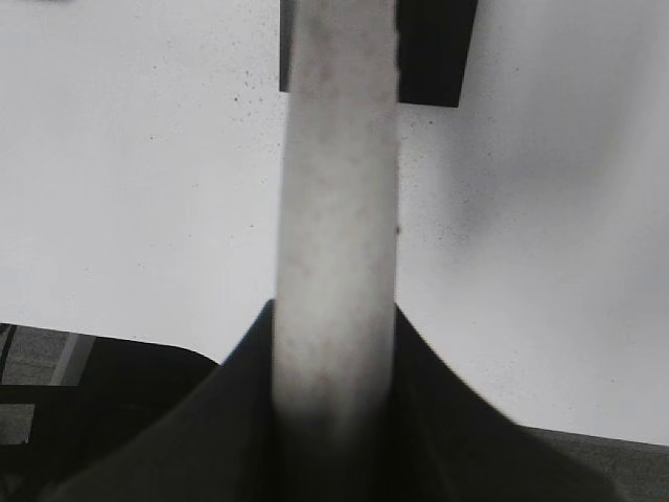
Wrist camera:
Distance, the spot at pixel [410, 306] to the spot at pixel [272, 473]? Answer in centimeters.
20.7 cm

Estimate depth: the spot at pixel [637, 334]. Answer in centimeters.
27.4 cm

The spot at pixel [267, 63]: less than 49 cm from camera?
Yep

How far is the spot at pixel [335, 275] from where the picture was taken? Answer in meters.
0.080 m

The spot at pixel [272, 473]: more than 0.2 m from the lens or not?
Nope

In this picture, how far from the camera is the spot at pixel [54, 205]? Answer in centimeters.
27.5 cm

